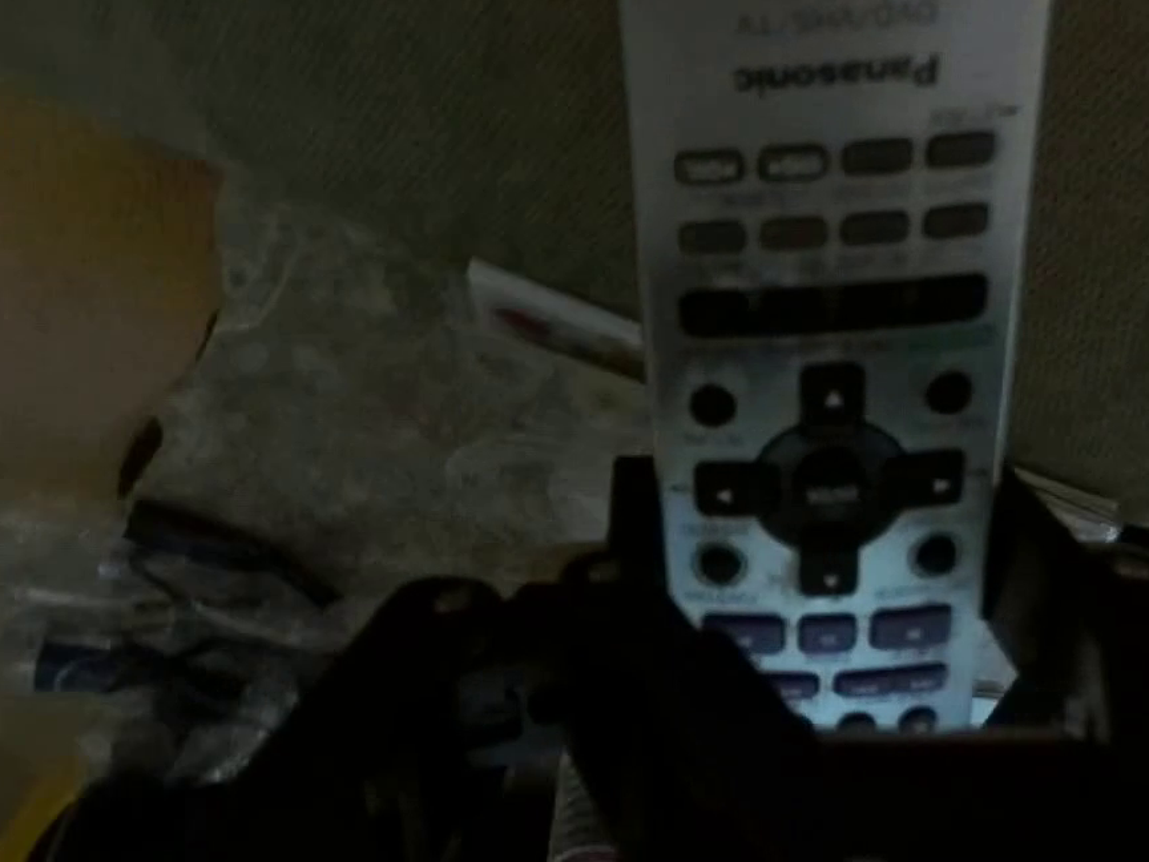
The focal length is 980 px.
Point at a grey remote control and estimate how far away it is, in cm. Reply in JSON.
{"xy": [835, 25], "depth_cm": 11.9}
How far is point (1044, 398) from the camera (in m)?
0.301
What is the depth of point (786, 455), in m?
0.144
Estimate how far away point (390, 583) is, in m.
0.549
